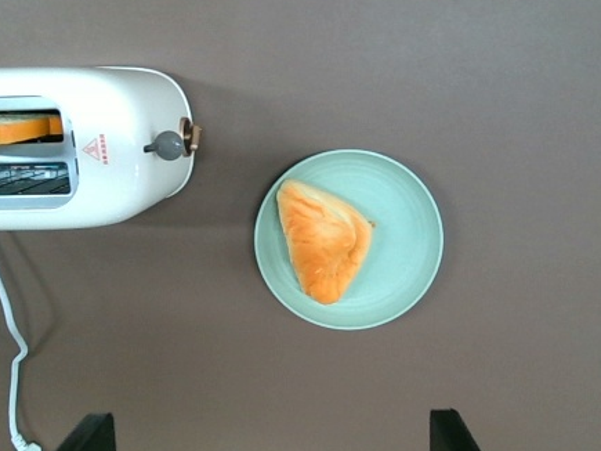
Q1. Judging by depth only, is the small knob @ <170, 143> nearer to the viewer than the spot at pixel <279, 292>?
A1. yes

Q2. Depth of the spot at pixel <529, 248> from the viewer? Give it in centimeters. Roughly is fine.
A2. 58 cm

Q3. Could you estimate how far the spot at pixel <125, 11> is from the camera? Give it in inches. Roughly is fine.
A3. 21 in

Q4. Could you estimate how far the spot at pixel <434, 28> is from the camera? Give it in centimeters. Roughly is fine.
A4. 53 cm

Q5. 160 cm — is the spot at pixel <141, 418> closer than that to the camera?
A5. yes

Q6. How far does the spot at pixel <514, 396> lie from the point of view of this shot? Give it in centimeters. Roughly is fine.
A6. 62 cm

